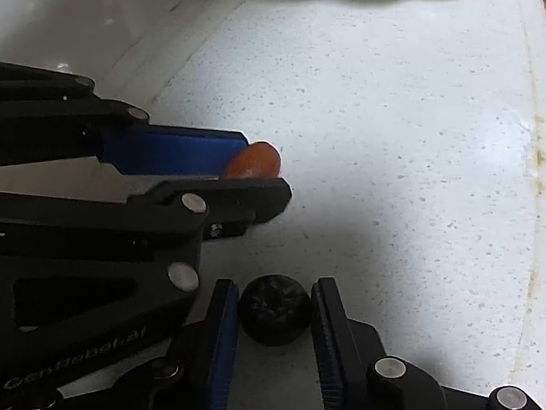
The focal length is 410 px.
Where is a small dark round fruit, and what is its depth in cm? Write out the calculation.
Location: (273, 303)
Opposite edges: (266, 275), (283, 344)
Size in pixels = √((283 − 266)² + (344 − 275)²) = 71 px
True size ≈ 2.1 cm
Depth = focal length × true size / size in pixels = 410 × 2.1 / 71 = 12.1 cm
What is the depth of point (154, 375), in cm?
7.5
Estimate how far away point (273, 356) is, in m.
0.12
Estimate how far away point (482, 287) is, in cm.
12.3
